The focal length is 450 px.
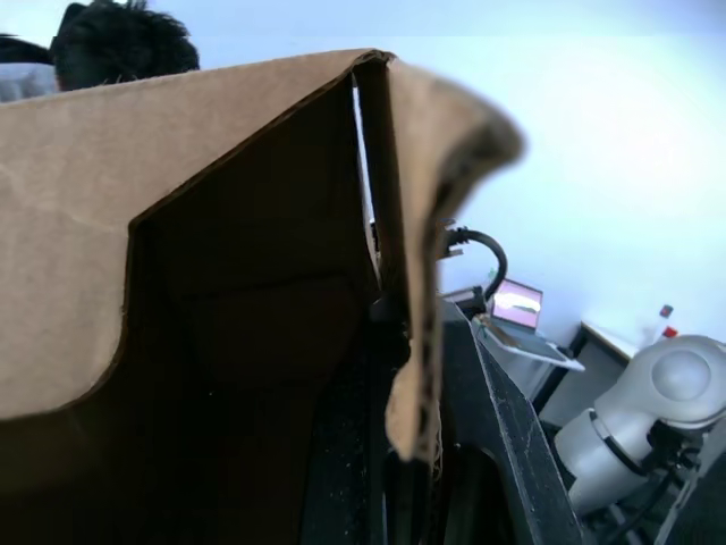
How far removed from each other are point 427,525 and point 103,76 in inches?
32.50

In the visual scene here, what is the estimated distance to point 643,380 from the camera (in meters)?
0.33

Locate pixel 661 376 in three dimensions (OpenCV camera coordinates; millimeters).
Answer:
(214, 75, 316)

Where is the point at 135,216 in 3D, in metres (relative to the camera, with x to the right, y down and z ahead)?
(-0.028, -0.007, 0.054)

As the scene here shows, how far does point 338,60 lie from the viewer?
60 mm

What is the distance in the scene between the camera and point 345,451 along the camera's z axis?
61 mm

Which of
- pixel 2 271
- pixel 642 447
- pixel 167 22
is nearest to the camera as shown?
pixel 2 271

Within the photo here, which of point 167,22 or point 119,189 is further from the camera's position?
point 167,22

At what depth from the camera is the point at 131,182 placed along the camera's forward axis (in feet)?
0.18

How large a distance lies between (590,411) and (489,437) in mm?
346

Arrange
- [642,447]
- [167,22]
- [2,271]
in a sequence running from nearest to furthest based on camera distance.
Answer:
[2,271] < [642,447] < [167,22]

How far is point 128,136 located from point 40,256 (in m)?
0.02

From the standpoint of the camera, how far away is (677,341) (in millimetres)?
320

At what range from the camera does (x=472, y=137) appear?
59 millimetres

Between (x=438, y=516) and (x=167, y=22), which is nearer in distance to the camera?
(x=438, y=516)

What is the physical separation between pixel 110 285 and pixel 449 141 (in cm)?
4.7

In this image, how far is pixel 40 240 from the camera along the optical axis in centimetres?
5.6

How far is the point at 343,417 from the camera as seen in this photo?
0.07 m

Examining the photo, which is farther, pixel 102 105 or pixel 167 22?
pixel 167 22

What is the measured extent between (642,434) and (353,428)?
337 mm

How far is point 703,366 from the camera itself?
30.4cm

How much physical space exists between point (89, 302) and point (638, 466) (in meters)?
0.38

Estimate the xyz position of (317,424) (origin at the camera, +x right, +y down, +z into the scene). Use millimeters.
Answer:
(-7, 22, 64)
